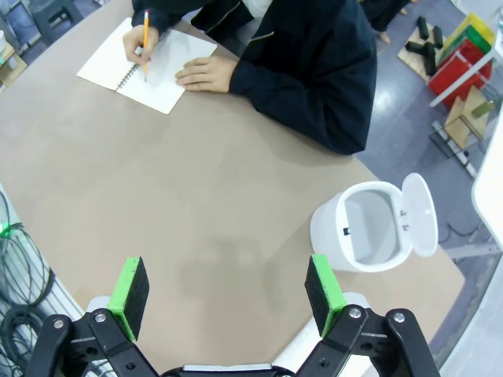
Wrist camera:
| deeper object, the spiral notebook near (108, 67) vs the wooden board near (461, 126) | The wooden board. |
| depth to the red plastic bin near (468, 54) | 138.7 cm. |
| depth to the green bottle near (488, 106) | 117.1 cm. |
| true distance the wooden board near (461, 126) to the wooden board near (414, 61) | 67.3 cm. |
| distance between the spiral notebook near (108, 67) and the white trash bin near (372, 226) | 66.7 cm. |
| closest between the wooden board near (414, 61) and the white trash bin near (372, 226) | The white trash bin. |
